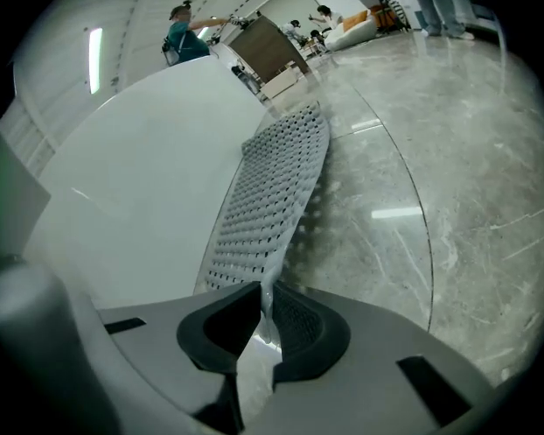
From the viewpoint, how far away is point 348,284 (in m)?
0.137

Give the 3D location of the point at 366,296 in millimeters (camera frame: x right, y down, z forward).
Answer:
(107, 89, 118)

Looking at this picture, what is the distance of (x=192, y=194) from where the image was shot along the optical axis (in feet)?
1.360

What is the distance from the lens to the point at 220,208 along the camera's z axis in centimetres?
48.6

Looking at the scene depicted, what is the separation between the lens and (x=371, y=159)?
0.188m

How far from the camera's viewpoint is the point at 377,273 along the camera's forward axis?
123 millimetres

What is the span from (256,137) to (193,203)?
349 mm

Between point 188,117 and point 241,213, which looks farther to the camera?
point 188,117

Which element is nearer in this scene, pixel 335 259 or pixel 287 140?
pixel 335 259

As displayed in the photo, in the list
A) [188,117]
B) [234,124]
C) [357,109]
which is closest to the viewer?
[357,109]

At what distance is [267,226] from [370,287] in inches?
7.00

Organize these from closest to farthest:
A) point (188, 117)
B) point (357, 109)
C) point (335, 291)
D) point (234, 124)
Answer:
1. point (335, 291)
2. point (357, 109)
3. point (188, 117)
4. point (234, 124)

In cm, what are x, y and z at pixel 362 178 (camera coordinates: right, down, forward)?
(14.7, -6.2, 18.7)

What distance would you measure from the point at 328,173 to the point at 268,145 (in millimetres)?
298

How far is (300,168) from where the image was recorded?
25.3 centimetres

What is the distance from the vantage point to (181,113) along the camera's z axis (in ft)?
1.248

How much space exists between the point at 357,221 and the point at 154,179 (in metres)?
0.514

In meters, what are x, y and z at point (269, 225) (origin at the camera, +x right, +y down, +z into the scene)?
(-0.004, 0.014, 0.232)

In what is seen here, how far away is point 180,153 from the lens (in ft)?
1.263

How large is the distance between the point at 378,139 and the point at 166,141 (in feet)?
1.951

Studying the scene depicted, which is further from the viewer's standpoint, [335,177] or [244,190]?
[244,190]

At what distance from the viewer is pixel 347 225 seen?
172 mm

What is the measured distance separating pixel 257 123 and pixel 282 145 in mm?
544
